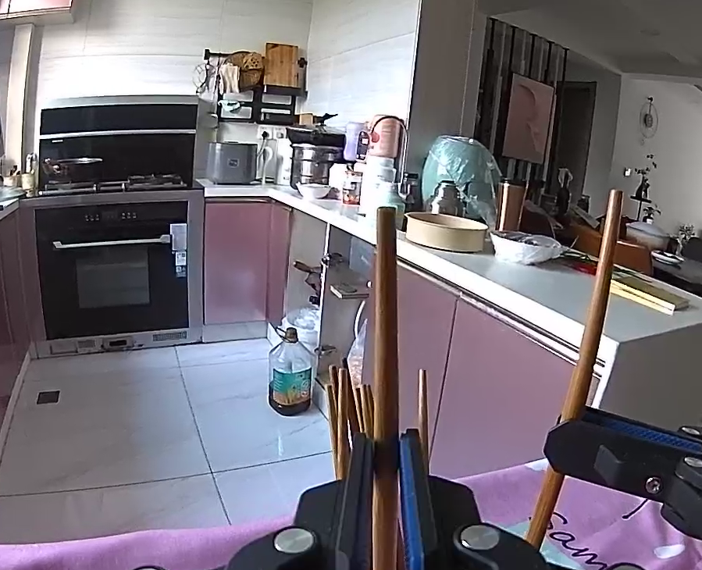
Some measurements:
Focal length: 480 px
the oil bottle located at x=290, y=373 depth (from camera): 1.78 m
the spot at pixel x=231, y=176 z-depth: 2.24 m
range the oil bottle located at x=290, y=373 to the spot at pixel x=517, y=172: 2.70 m
